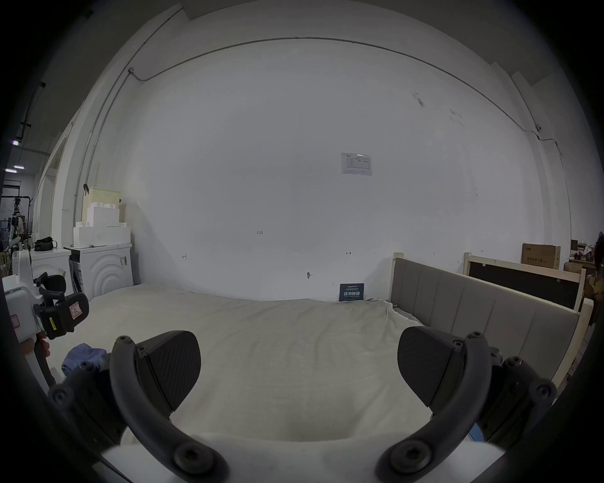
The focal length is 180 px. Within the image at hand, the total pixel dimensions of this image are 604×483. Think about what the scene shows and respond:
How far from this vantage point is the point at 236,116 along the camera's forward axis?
1.159m

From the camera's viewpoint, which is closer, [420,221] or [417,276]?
[417,276]

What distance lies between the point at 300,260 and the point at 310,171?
2.027ft

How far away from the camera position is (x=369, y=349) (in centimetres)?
58.4

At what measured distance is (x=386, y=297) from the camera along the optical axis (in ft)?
3.938

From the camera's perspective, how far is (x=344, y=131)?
115.4cm

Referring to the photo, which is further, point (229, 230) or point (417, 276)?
point (229, 230)

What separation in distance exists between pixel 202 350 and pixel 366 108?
1.867 meters

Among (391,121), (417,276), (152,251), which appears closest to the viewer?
(417,276)

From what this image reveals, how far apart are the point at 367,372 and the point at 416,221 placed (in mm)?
1132

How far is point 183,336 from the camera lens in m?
0.067

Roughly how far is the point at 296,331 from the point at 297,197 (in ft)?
2.738

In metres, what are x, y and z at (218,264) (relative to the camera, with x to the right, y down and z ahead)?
(-0.613, 0.163, 1.214)

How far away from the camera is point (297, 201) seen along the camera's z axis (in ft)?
3.898

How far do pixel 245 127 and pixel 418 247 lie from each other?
1624 millimetres

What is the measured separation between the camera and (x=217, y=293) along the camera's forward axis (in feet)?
3.999

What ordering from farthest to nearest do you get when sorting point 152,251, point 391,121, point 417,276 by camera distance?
point 152,251, point 391,121, point 417,276

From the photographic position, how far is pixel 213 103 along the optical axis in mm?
1155

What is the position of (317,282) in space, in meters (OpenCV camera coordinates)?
(0.107, 0.281, 1.207)

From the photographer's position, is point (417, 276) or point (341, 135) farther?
point (341, 135)

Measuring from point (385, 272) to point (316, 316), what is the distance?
623mm

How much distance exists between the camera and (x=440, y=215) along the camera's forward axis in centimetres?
116.7

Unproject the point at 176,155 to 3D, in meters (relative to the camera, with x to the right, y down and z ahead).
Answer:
(-1.103, -0.756, 1.187)
